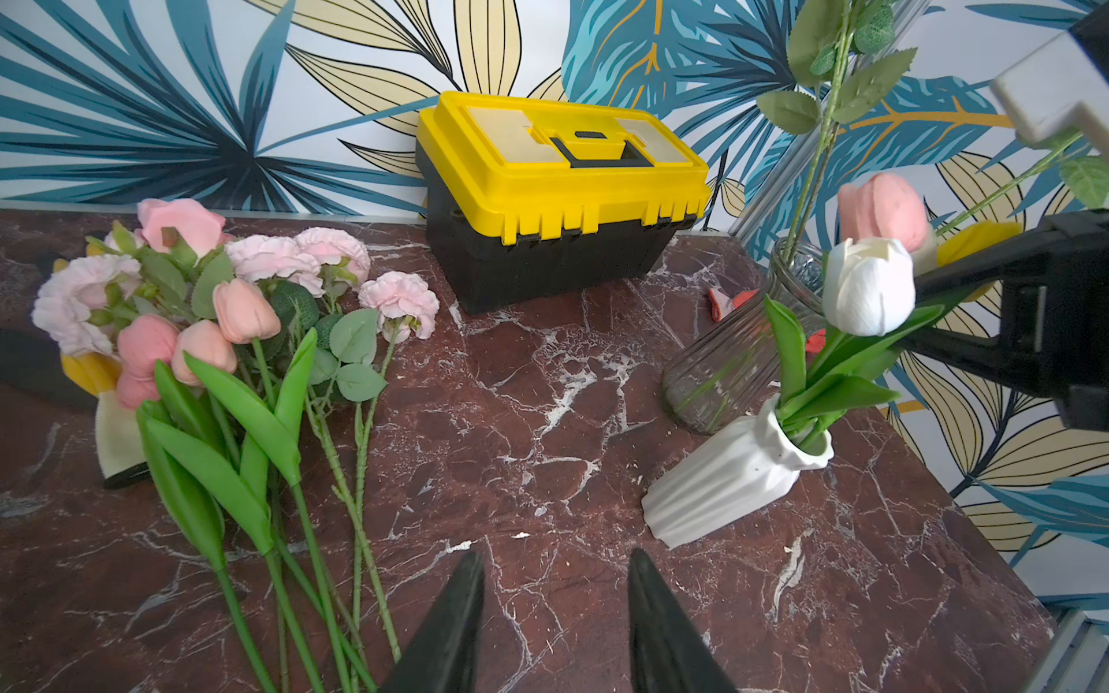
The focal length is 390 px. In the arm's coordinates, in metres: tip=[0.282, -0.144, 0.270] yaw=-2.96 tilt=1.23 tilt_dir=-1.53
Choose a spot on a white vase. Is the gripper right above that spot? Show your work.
White vase: at (745, 468)
Going straight down, the gripper lands at: (429, 666)
Error right in the image: about 0.188 m
Error up in the image: about 0.100 m
Image right, in the arm's axes = (cos(yaw), sin(yaw)) = (cos(-2.96), sin(-2.96)) = (-0.984, -0.181)
Image up, in the arm's axes = (-sin(yaw), cos(yaw)) = (0.181, -0.984)
Move = error right * image right + error up * image up = 0.188 * (-0.984, -0.181) + 0.100 * (0.181, -0.984) = (-0.167, -0.132) m
Goal = tip + move = (0.282, -0.144) + (-0.167, -0.132) = (0.115, -0.276) m
Length of the move = sqrt((-0.167)^2 + (-0.132)^2) = 0.213 m
Lined up (within 0.02 m)? 0.213 >= 0.02, so no
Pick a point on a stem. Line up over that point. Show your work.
Stem: at (221, 573)
Going straight down, the gripper lands at: (429, 666)
Error right in the image: about -0.144 m
Error up in the image: about 0.041 m
Image right, in the arm's axes = (cos(yaw), sin(yaw)) = (cos(-2.96), sin(-2.96)) = (-0.984, -0.181)
Image up, in the arm's axes = (-sin(yaw), cos(yaw)) = (0.181, -0.984)
Move = error right * image right + error up * image up = -0.144 * (-0.984, -0.181) + 0.041 * (0.181, -0.984) = (0.149, -0.014) m
Goal = tip + move = (0.282, -0.144) + (0.149, -0.014) = (0.431, -0.158) m
Length of the move = sqrt(0.149^2 + (-0.014)^2) = 0.150 m
Lined up before moving (within 0.02 m)? 0.150 >= 0.02, so no
